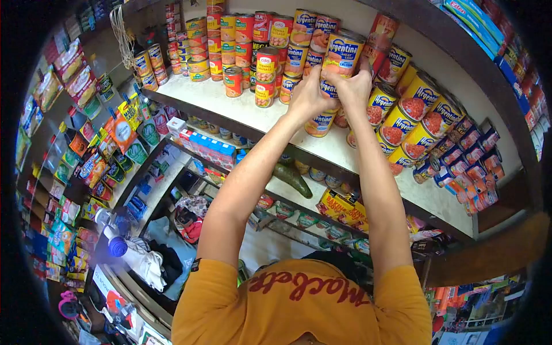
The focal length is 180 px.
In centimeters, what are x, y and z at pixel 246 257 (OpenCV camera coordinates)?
(-30.3, 65.4, 121.2)

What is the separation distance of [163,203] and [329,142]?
1061 mm

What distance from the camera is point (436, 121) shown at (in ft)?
0.833

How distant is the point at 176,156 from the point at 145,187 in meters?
0.298

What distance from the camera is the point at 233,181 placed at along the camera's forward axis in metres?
0.281

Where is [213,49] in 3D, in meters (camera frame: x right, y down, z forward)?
(-0.227, -0.381, 0.422)

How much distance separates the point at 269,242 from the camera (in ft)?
4.175

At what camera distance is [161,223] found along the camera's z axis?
815 millimetres

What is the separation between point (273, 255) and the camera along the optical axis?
1212 mm

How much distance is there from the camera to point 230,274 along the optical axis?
0.661 ft

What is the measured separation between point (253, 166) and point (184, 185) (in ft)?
3.752

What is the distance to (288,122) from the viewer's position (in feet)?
0.985

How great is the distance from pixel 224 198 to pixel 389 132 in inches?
14.54

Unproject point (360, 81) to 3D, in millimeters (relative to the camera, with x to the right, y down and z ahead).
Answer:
(131, -158, 261)

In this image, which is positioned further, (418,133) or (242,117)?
(242,117)

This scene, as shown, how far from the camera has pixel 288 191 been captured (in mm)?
701

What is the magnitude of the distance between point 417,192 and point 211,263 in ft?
1.782

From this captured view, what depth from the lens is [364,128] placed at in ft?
0.904

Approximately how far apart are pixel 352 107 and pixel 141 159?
0.849 metres
